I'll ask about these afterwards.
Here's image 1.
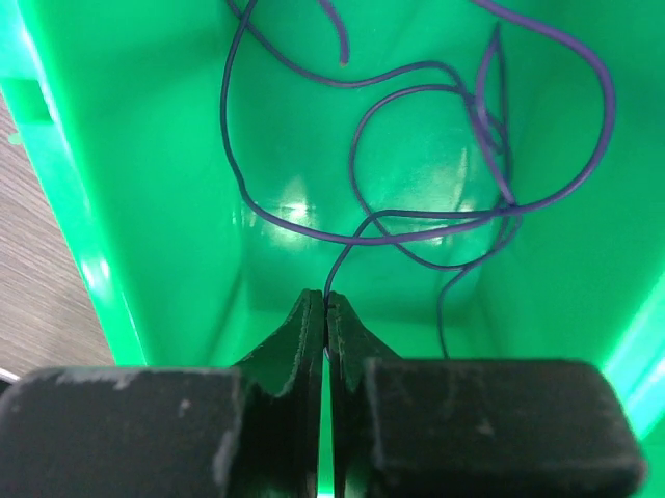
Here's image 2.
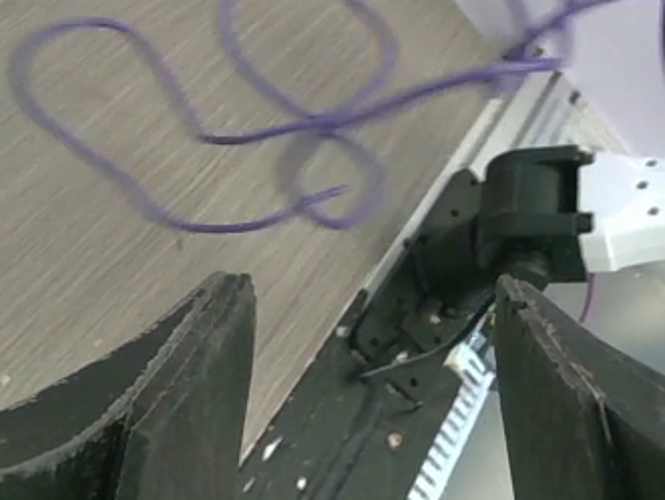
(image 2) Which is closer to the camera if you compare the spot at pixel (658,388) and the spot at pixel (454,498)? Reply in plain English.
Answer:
Measured from the camera, the closer of the spot at pixel (658,388) and the spot at pixel (454,498) is the spot at pixel (658,388).
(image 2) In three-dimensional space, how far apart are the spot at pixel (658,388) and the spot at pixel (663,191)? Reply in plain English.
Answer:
The actual distance between the spot at pixel (658,388) and the spot at pixel (663,191) is close to 15.5 inches.
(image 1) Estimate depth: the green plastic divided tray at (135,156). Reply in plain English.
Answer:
The distance from the camera to the green plastic divided tray at (135,156) is 3.3 inches.
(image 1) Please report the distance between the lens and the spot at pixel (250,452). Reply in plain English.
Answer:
The spot at pixel (250,452) sits 1.4 inches from the camera.
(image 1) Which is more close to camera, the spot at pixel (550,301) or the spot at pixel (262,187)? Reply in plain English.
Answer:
From the camera's viewpoint, the closer of the spot at pixel (550,301) and the spot at pixel (262,187) is the spot at pixel (550,301).
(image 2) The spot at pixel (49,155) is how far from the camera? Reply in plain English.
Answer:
The spot at pixel (49,155) has a depth from the camera of 17.9 inches.
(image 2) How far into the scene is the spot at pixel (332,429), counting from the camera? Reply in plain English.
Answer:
The camera depth at the spot at pixel (332,429) is 19.9 inches.
